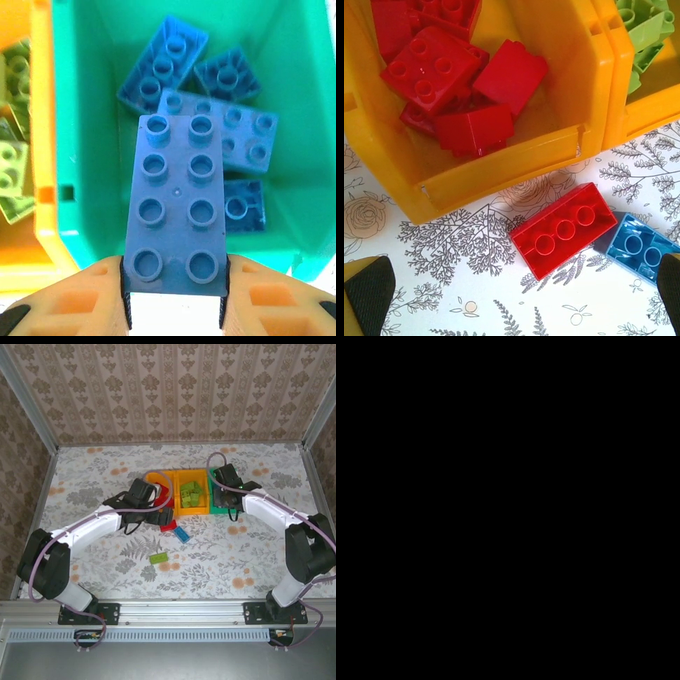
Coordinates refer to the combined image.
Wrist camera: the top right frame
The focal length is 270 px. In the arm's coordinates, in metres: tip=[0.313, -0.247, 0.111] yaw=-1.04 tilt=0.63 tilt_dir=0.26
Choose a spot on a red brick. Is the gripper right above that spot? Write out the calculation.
Red brick: pixel (563, 227)
Going straight down, the gripper lands at: (498, 239)
Gap right in the image ≈ 0.040 m
Gap up in the image ≈ 0.009 m
Image right, in the arm's axes = (cos(yaw), sin(yaw)) = (cos(-1.04), sin(-1.04)) = (0.506, -0.862)
Image up, in the arm's axes = (-sin(yaw), cos(yaw)) = (0.862, 0.506)
Move = gap right · image right + gap up · image up = 0.040 · (0.506, -0.862) + 0.009 · (0.862, 0.506) = (0.028, -0.030) m
Target = tip + move = (0.313, -0.247) + (0.028, -0.030) = (0.341, -0.277) m
Length of the move = √(0.028² + (-0.030)²) = 0.041 m
Lined up (within 0.02 m)? 0.041 ≥ 0.02, so no
